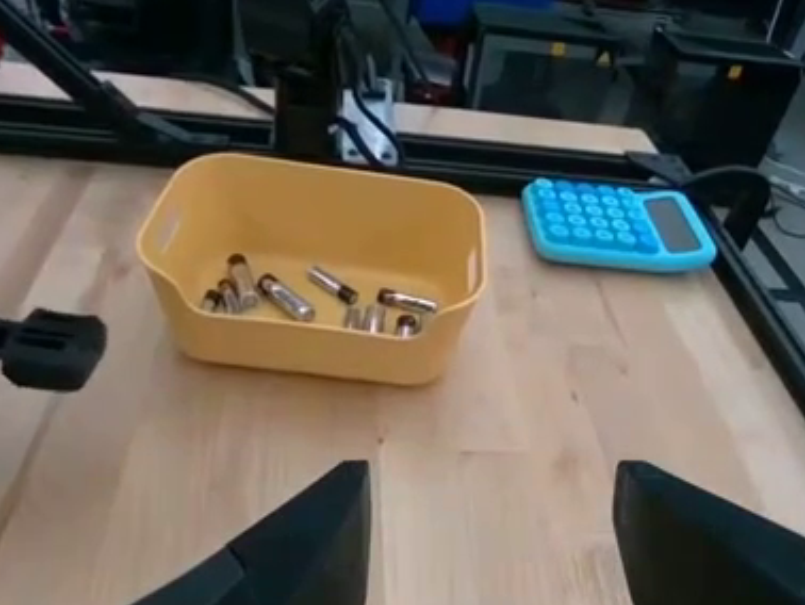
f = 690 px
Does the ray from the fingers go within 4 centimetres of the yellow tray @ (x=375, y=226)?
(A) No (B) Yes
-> A
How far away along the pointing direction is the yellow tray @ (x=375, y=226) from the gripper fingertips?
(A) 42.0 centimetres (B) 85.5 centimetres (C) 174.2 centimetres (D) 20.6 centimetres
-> A
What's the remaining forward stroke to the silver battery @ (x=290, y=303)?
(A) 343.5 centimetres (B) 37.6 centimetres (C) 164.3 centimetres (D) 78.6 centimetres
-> B
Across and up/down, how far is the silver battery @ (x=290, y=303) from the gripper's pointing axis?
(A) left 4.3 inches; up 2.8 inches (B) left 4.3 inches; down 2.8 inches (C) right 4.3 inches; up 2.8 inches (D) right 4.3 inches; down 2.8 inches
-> B
